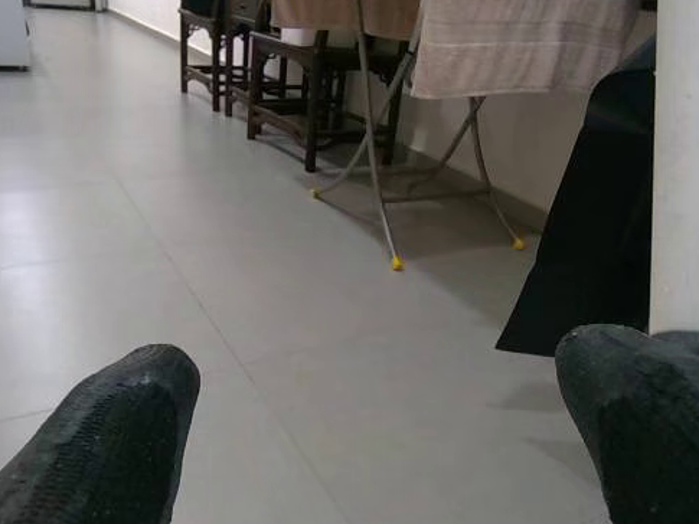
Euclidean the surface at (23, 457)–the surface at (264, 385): 107 cm
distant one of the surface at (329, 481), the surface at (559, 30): the surface at (559, 30)
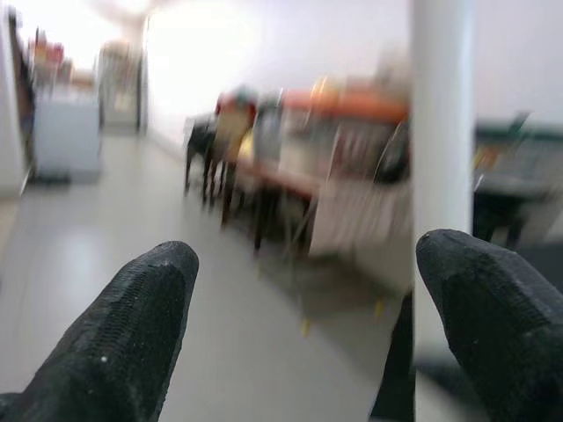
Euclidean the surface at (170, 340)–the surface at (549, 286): 7 cm
